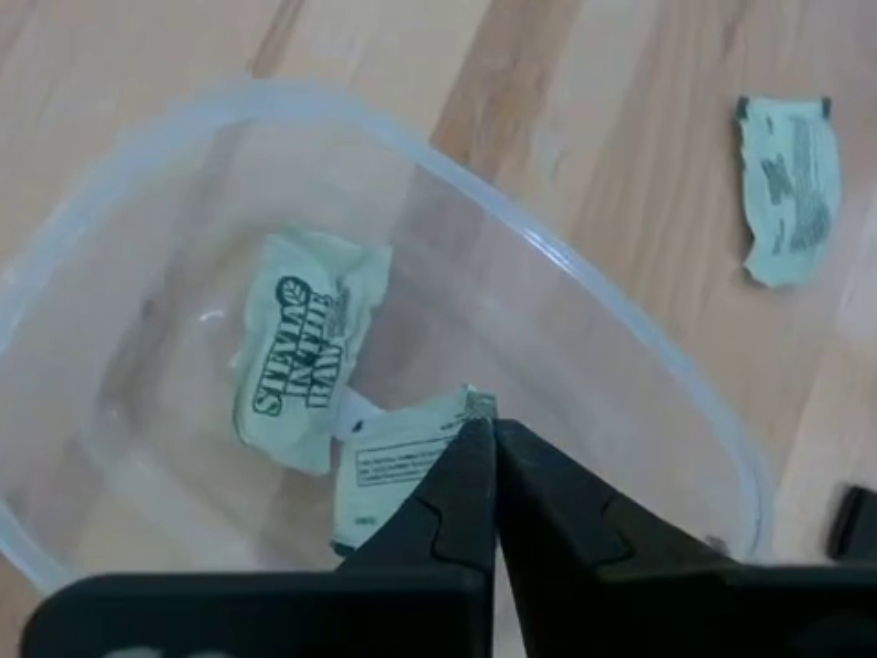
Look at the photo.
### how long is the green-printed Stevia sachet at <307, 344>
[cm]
5.4 cm

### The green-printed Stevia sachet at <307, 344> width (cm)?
2.6 cm

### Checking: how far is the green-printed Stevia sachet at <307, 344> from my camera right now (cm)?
13.6 cm

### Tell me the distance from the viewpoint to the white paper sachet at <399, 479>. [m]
0.119 m

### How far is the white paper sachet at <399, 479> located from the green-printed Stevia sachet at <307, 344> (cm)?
3.9 cm

